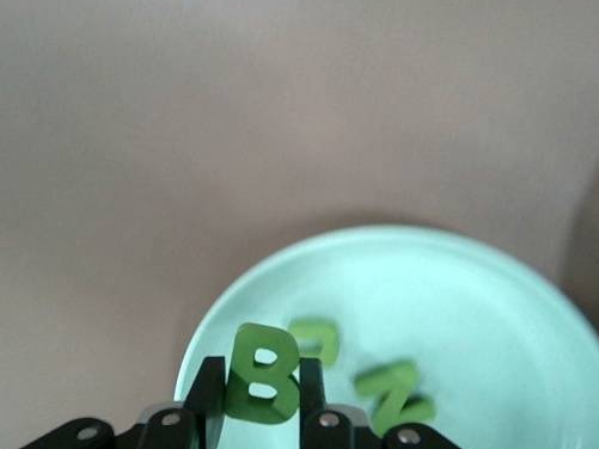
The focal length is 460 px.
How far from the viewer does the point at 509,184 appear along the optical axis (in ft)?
0.68

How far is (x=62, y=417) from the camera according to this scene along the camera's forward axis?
0.843ft

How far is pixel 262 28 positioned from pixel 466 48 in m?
0.09

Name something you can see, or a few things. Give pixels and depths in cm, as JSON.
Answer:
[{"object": "pale green plate", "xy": [526, 327], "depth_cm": 20.1}]

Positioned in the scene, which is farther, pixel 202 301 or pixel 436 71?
pixel 202 301

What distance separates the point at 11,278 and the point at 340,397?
0.19m

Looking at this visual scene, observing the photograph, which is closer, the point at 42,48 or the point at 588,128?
the point at 588,128

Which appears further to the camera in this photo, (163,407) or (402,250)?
(402,250)

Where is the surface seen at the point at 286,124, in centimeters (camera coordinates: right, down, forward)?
(-0.6, -4.7, 21.6)

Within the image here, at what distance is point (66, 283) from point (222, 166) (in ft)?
0.35

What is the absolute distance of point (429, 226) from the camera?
0.21 metres

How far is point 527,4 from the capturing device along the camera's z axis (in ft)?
0.64

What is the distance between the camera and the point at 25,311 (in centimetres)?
25.0

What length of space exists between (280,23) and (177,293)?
140mm

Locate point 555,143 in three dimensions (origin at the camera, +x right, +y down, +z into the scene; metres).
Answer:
(0.112, -0.035, 0.203)

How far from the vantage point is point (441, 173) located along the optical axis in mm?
211

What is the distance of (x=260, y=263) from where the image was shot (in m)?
0.23

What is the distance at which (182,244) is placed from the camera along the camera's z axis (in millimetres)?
232
